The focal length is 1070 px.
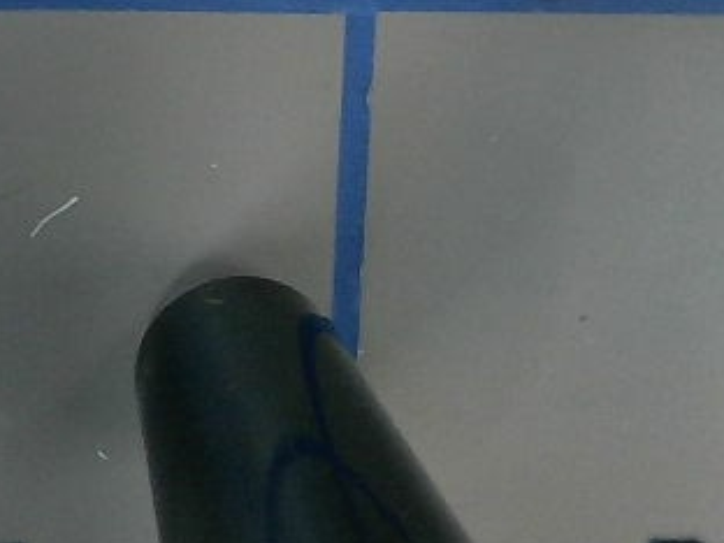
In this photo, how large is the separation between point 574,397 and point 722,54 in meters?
0.13

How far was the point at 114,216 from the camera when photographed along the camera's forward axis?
0.33 m

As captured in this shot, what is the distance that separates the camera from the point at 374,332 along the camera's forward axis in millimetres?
361

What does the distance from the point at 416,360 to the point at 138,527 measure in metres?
0.11

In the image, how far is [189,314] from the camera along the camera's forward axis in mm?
321

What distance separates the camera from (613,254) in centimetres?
37.3

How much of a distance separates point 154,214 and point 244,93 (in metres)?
0.05

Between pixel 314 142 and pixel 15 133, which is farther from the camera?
pixel 314 142

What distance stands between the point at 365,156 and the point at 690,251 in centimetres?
12.0

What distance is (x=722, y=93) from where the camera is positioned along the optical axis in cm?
36.6

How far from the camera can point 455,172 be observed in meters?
0.35

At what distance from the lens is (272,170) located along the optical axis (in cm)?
33.6

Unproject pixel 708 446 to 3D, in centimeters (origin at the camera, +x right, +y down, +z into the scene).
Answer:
(12.3, 6.2, 40.5)

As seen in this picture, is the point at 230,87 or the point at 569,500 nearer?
the point at 230,87

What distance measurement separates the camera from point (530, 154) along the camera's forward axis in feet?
1.17

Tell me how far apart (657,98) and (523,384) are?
10.6cm

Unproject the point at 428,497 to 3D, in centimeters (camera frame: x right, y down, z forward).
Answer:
(1.4, 5.0, 24.6)

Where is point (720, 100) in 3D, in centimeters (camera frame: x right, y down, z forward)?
(11.8, -5.7, 36.6)

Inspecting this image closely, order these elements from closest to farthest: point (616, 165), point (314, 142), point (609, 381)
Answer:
point (314, 142), point (616, 165), point (609, 381)

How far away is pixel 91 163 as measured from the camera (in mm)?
322

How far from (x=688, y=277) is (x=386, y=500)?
188 mm

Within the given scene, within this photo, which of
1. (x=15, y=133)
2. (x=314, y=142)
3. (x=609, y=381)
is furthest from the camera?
(x=609, y=381)

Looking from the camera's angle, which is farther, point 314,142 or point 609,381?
point 609,381
